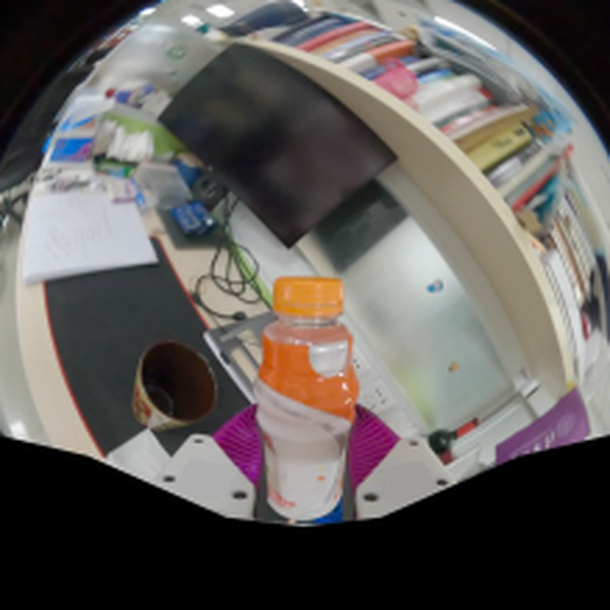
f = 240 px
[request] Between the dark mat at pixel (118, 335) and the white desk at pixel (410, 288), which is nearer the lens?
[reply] The dark mat is closer to the camera.
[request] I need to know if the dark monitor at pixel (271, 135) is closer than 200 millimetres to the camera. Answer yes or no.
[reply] no
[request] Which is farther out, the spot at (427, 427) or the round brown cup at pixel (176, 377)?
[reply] Looks like the spot at (427, 427).
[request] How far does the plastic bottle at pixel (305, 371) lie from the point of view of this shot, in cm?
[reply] The depth is 9.9 centimetres.
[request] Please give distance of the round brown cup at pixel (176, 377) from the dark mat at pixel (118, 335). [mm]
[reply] My estimate is 115 millimetres.
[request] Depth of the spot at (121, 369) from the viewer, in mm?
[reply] The camera is 240 millimetres from the spot at (121, 369).
